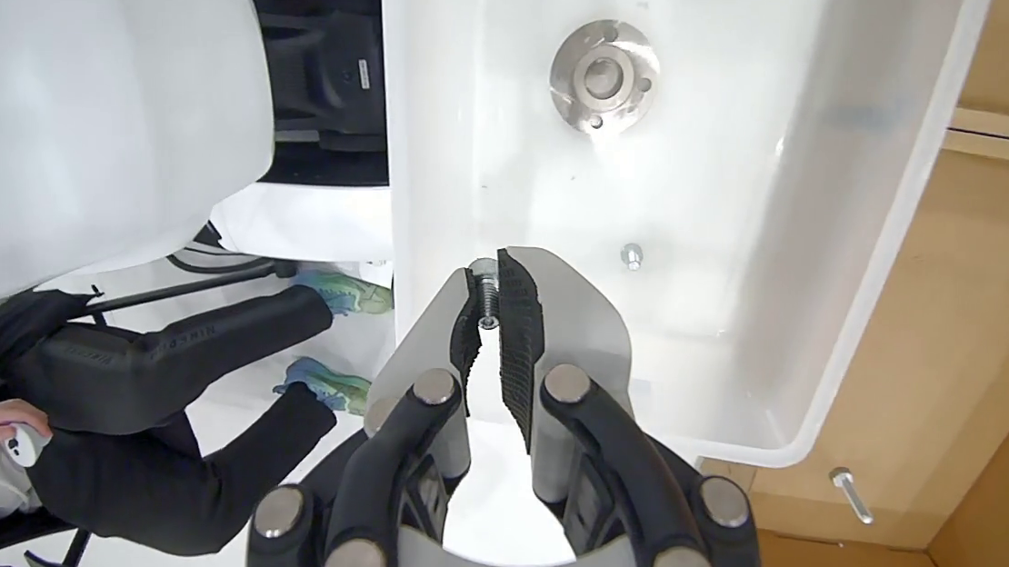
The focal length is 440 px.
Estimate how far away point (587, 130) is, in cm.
23.8
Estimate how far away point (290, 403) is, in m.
1.02
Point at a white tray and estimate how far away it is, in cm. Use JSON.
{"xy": [757, 178], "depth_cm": 23.6}
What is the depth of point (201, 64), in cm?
24.1
